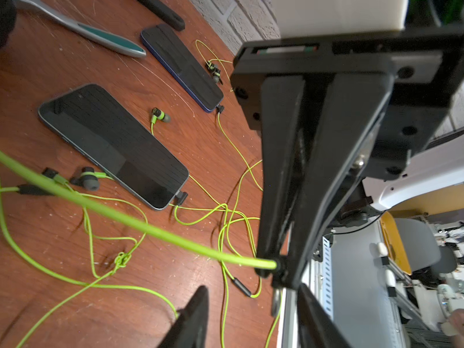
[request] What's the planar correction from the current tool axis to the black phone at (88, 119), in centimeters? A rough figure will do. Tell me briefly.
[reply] Shift 18 centimetres left and 5 centimetres up.
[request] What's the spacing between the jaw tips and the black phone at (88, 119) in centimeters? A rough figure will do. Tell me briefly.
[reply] The black phone at (88, 119) is 24 centimetres away.
